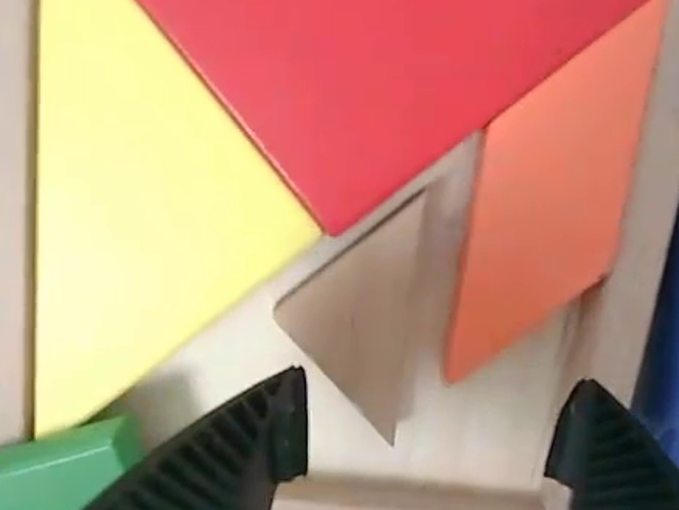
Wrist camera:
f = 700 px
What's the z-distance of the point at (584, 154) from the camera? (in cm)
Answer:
12.4
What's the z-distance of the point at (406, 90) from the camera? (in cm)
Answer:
12.1
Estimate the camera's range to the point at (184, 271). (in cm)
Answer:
12.8
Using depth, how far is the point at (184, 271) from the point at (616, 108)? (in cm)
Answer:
8.2
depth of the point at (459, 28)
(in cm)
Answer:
11.9
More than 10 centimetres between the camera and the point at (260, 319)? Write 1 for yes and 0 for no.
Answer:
1
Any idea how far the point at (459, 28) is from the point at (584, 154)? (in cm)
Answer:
3.1
